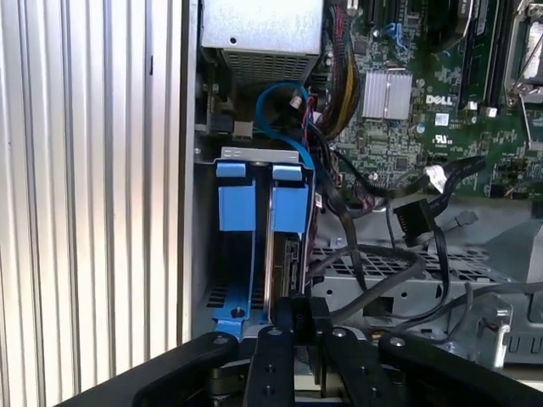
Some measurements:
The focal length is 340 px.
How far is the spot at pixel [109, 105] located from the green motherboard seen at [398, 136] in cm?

28.9

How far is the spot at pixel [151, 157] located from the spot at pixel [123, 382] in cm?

29.5

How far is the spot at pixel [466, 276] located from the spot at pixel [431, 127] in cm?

14.4

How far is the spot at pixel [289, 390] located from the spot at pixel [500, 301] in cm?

19.6

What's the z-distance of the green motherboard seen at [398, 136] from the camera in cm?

32.5

